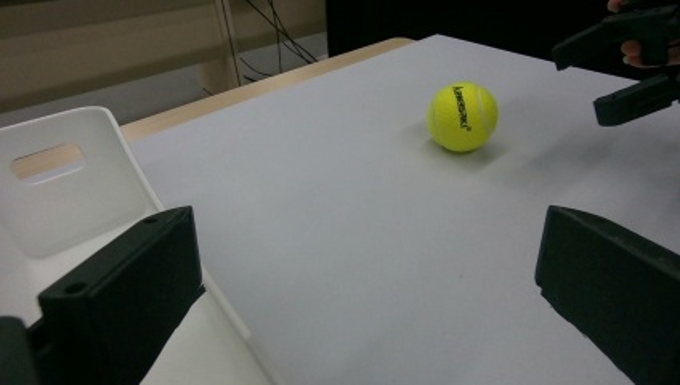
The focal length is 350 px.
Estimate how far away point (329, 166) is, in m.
0.349
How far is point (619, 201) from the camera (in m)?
0.305
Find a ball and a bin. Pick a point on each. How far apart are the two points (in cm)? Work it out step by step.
Ball: pixel (462, 117), depth ≈ 32.2 cm
Bin: pixel (64, 175), depth ≈ 25.4 cm
Difference in the image plane ≈ 32.1 cm
Depth difference = 32.2 − 25.4 = 6.8 cm
Distance = √(difference in the image plane² + depth difference²) = √(32.1² + 6.8²) = 32.8 cm
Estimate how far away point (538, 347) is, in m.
0.205
